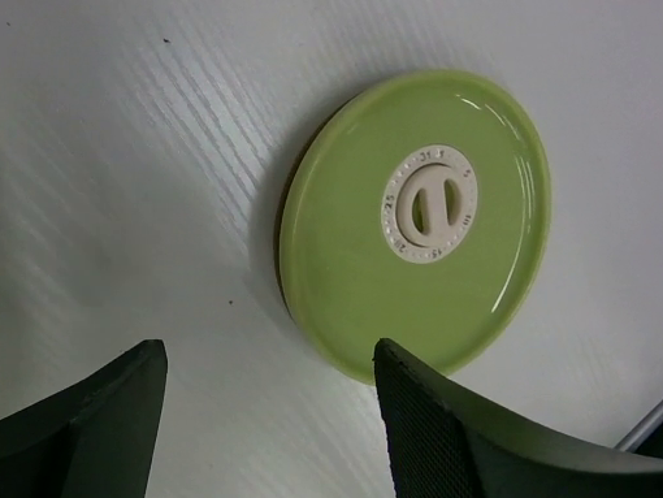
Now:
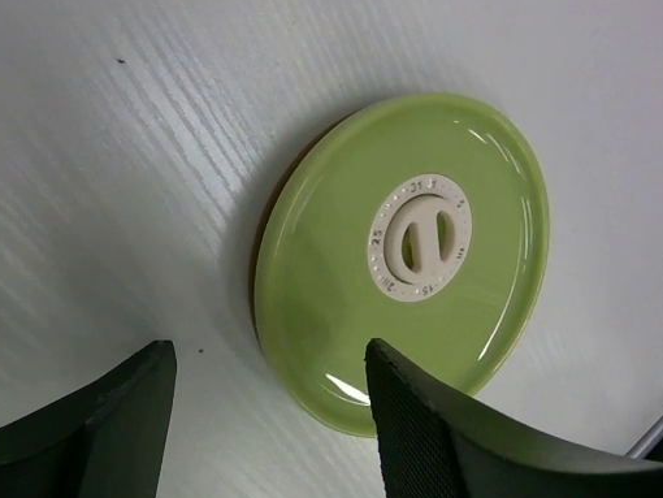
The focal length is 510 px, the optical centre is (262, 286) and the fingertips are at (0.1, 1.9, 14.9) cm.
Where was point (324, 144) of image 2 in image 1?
[341, 116]
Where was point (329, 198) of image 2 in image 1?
[344, 167]
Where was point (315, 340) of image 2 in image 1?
[334, 297]
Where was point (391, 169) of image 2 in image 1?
[401, 140]
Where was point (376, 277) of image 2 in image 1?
[389, 239]
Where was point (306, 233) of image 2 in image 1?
[324, 198]
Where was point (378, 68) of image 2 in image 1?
[391, 48]
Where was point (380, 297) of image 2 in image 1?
[393, 258]
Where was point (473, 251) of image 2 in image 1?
[479, 219]
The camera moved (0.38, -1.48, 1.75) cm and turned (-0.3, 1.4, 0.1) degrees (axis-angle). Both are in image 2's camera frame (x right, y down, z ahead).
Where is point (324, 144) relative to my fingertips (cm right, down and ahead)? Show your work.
Match in image 1: (341, 116)
Lens distortion: small
Corrected for the turn = (341, 116) rotated by (0.3, -1.4, -0.1) degrees = (328, 113)
Parallax in y = 113 − 144 = -31 px
Pixels from centre = 113 − 286 = -173 px
Depth = (focal length × move down − pixels from centre × move ahead) ÷ parallax = (510 × (-1.48) − (-173) × 1.75) ÷ (-31) = (-754.8 − (-302.75)) ÷ (-31) = -452.05 ÷ (-31) = 14.6 cm
Right of the camera = (x − centre x) × depth ÷ focal length = (324 − 262) × 14.6 ÷ 510 = 1.8 cm
Down from the camera = (y − centre y) × depth ÷ focal length = (144 − 286) × 14.6 ÷ 510 = -4.1 cm
From the fingertips = (right, down, depth) − fingertips = (1.8, -4.1, 14.6) − (0.1, 1.9, 14.9) = (1.7, -6.0, -0.3) cm
Between the fingers? no
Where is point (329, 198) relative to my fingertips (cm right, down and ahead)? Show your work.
Match in image 1: (344, 167)
Lens distortion: small
Corrected for the turn = (344, 167) rotated by (0.3, -1.4, -0.1) degrees = (331, 164)
Parallax in y = 164 − 198 = -34 px
Pixels from centre = 164 − 286 = -122 px
Depth = (focal length × move down − pixels from centre × move ahead) ÷ parallax = (510 × (-1.48) − (-122) × 1.75) ÷ (-34) = (-754.8 − (-213.5)) ÷ (-34) = -541.3 ÷ (-34) = 15.9 cm
Right of the camera = (x − centre x) × depth ÷ focal length = (329 − 262) × 15.9 ÷ 510 = 2.1 cm
Down from the camera = (y − centre y) × depth ÷ focal length = (198 − 286) × 15.9 ÷ 510 = -2.7 cm
From the fingertips = (right, down, depth) − fingertips = (2.1, -2.7, 15.9) − (0.1, 1.9, 14.9) = (2.0, -4.6, 1.0) cm
Between the fingers? no
